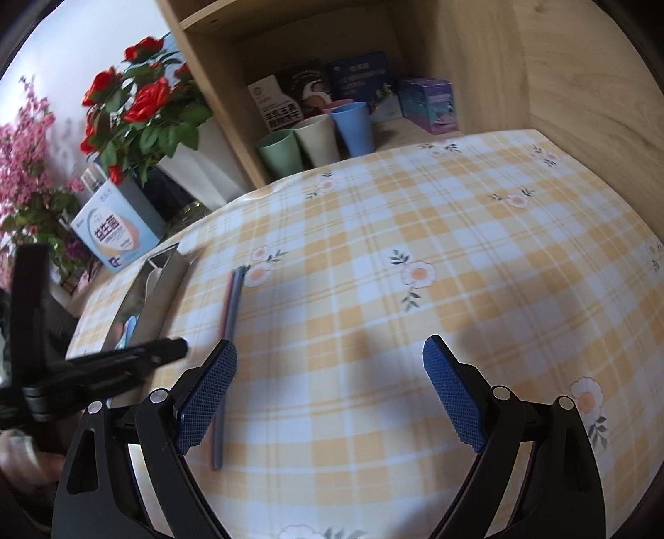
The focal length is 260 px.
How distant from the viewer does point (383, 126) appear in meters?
0.558

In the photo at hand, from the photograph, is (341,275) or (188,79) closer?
(341,275)

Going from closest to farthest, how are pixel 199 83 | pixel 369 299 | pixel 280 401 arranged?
pixel 280 401 < pixel 369 299 < pixel 199 83

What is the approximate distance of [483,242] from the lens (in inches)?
8.16

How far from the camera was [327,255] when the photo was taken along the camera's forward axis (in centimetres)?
26.7

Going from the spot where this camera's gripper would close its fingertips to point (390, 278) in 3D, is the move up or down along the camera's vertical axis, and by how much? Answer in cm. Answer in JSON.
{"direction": "up", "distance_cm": 3.4}

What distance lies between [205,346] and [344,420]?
6.49 inches

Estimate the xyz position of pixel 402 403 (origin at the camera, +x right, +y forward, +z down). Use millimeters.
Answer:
(48, 146, 82)

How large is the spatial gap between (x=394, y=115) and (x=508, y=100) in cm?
33.2

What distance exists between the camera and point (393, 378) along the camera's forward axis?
0.160m

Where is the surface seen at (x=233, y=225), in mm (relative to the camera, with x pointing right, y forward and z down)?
(-153, 390, -81)

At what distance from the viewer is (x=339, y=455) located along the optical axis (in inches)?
5.37

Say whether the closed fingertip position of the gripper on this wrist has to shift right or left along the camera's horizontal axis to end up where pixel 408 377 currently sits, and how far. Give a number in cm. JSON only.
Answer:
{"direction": "right", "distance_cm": 5.3}

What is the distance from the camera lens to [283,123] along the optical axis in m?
0.506

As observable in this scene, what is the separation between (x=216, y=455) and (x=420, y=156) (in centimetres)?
45.0

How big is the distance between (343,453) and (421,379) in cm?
7.1

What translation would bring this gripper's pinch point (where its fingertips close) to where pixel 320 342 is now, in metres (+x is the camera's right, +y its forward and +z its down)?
(-0.007, 0.072, 0.017)

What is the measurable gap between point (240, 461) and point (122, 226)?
25.88 inches

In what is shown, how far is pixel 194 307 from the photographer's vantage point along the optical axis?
0.291 m

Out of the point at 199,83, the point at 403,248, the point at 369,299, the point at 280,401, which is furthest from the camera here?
the point at 199,83

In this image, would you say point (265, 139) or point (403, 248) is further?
point (265, 139)

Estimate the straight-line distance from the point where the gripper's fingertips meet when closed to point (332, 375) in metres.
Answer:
0.061

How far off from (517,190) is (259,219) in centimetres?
36.0

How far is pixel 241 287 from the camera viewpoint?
282 millimetres

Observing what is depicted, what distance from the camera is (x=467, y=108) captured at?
13.97 inches

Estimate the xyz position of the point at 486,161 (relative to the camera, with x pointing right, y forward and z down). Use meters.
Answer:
(0.229, 0.293, -0.165)
